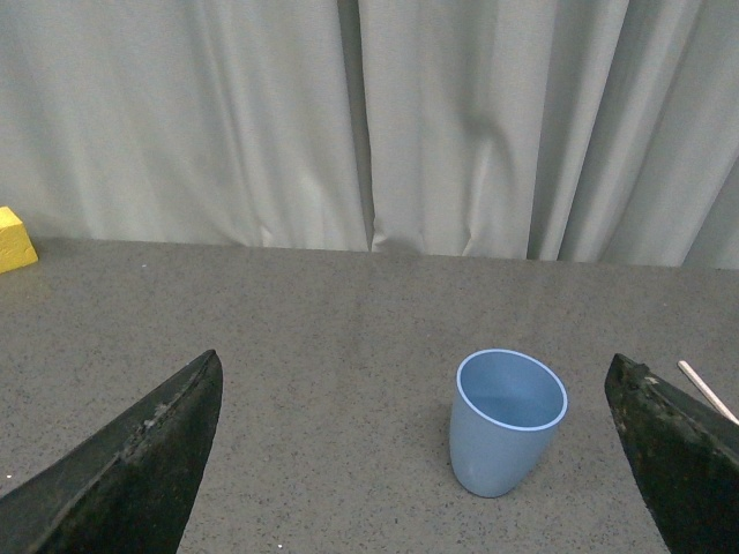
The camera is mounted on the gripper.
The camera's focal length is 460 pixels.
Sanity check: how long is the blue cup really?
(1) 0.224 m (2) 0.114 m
(2)
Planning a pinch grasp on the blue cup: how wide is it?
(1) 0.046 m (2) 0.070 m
(2)
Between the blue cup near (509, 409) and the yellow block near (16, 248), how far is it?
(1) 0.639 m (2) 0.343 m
(1)
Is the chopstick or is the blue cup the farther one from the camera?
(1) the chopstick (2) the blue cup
(1)
